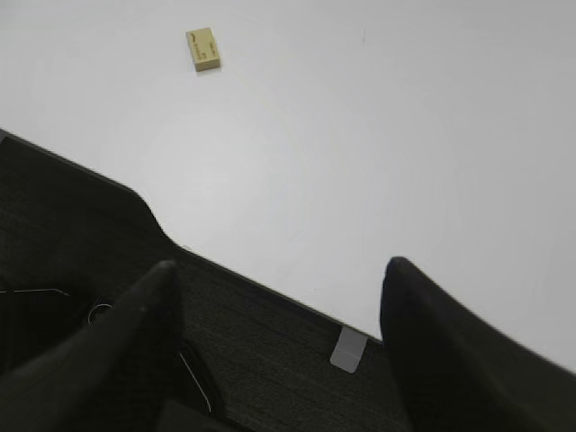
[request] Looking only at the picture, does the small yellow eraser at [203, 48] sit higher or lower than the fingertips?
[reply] The small yellow eraser at [203, 48] is higher in the picture.
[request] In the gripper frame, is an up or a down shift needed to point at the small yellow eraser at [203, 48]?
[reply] Move up.
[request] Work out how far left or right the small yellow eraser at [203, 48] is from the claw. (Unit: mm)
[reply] I'd say 61 mm to the left.
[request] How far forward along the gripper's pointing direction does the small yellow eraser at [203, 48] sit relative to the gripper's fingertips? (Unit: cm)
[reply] About 27.8 cm, forward only.
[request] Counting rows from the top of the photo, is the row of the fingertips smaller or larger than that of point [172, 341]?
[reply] The row number is smaller for the fingertips.
